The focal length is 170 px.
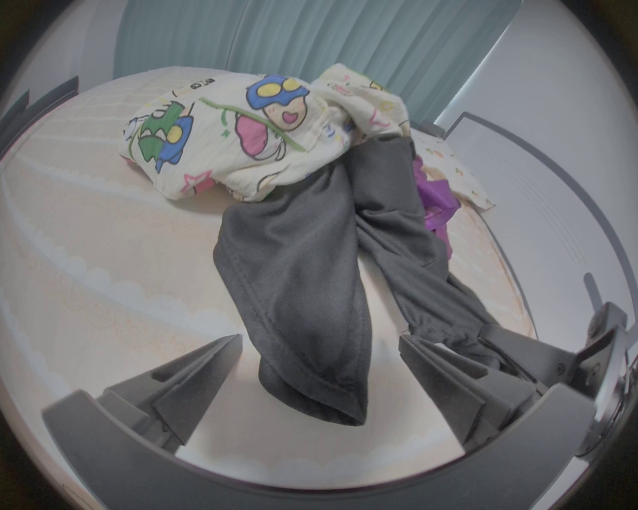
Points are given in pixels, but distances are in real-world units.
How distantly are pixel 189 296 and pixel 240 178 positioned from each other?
0.249 ft

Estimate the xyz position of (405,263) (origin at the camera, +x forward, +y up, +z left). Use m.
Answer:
(0.117, -0.006, -0.063)

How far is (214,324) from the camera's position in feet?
0.267

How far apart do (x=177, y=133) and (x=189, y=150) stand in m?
0.016

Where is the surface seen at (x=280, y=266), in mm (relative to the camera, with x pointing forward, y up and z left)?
(93, -7, 21)

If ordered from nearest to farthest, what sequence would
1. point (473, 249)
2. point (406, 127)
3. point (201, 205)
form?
point (201, 205) → point (406, 127) → point (473, 249)

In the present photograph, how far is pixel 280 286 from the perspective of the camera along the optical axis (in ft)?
0.290

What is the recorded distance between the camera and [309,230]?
10.7 cm

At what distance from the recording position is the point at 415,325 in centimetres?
10.6

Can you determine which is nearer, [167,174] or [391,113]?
[167,174]

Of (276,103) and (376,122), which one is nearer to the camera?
(276,103)

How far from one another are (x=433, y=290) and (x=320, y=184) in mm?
111

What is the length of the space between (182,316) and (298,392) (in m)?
0.074

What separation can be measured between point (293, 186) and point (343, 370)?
0.119 metres

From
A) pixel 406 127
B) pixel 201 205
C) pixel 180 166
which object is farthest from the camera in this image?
pixel 406 127

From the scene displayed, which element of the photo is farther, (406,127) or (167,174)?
(406,127)

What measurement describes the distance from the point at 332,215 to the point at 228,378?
4.48 inches

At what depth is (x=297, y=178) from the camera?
11.2 centimetres

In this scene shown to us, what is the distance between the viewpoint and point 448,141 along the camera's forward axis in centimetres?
82.8

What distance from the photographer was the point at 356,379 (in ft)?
0.281

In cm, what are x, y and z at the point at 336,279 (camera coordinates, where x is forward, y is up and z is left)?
(10.5, -1.5, -1.1)

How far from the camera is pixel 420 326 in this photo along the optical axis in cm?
10.5

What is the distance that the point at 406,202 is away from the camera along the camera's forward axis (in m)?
0.136
